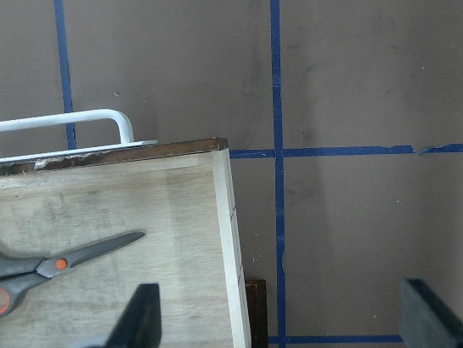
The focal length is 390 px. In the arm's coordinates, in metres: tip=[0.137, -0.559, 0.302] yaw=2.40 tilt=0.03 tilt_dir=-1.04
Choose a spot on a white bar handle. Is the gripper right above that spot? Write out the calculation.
White bar handle: pixel (92, 114)
Where the gripper would land: (269, 169)
Gap right in the image ≈ -0.143 m
Gap up in the image ≈ 0.071 m
Image right, in the arm's axes = (cos(yaw), sin(yaw)) = (cos(2.40), sin(2.40)) = (-0.737, 0.675)
Image up, in the arm's axes = (-sin(yaw), cos(yaw)) = (-0.675, -0.737)
Move = gap right × image right + gap up × image up = -0.143 × (-0.737, 0.675) + 0.071 × (-0.675, -0.737) = (0.057, -0.149) m
Target = tip + move = (0.137, -0.559) + (0.057, -0.149) = (0.194, -0.708) m
Length of the move = √(0.057² + (-0.149)²) = 0.160 m
Lined up (within 0.02 m)? 0.160 ≥ 0.02, so no
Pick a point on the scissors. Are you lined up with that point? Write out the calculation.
Scissors: pixel (3, 277)
Where the gripper would land: (269, 169)
Gap right in the image ≈ -0.245 m
Gap up in the image ≈ -0.076 m
Image right, in the arm's axes = (cos(yaw), sin(yaw)) = (cos(2.40), sin(2.40)) = (-0.737, 0.675)
Image up, in the arm's axes = (-sin(yaw), cos(yaw)) = (-0.675, -0.737)
Move = gap right × image right + gap up × image up = -0.245 × (-0.737, 0.675) + (-0.076) × (-0.675, -0.737) = (0.232, -0.109) m
Target = tip + move = (0.137, -0.559) + (0.232, -0.109) = (0.369, -0.668) m
Length of the move = √(0.232² + (-0.109)²) = 0.256 m
Lined up (within 0.02 m)? 0.256 ≥ 0.02, so no
